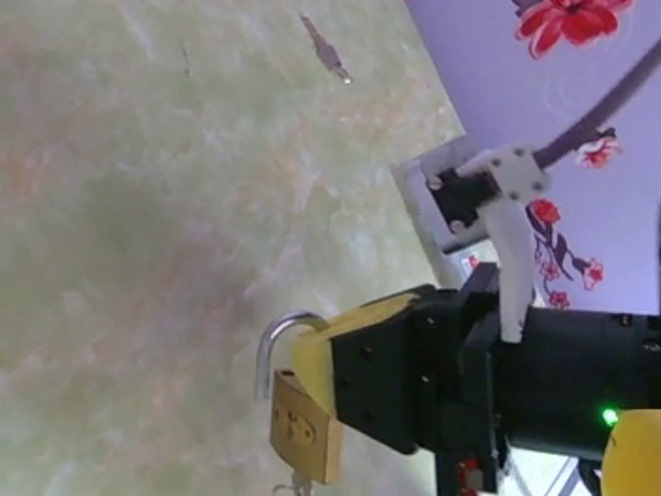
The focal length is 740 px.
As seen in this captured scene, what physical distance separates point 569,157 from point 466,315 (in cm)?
51.6

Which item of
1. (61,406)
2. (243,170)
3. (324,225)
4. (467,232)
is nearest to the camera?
(467,232)

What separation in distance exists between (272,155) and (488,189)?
254 mm

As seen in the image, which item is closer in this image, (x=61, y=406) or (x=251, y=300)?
(x=61, y=406)

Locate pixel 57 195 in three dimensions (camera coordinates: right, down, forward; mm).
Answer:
(-140, -27, 366)

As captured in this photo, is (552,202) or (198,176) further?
(552,202)

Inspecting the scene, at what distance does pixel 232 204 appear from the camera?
466 mm

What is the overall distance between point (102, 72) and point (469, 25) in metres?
0.49

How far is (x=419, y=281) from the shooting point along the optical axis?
608 millimetres

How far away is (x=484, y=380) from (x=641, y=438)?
0.18m

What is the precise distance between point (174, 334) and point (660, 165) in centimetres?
53.1

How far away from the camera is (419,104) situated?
71.3 cm

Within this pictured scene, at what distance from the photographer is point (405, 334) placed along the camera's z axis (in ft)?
1.01

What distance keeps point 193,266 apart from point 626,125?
49.6 cm

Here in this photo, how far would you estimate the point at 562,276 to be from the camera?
2.658ft

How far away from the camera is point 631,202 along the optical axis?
2.488 feet

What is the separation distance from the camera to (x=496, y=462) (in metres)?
0.29

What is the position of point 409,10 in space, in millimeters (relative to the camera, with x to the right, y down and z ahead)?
(87, -262, 814)

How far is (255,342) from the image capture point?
1.461 ft

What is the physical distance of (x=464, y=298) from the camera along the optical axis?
0.32 meters

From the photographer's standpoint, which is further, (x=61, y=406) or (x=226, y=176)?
(x=226, y=176)

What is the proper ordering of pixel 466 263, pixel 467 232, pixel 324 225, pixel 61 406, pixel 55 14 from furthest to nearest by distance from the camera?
1. pixel 466 263
2. pixel 324 225
3. pixel 55 14
4. pixel 61 406
5. pixel 467 232

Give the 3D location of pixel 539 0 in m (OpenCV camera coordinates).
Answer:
(0.208, -0.247, 0.750)
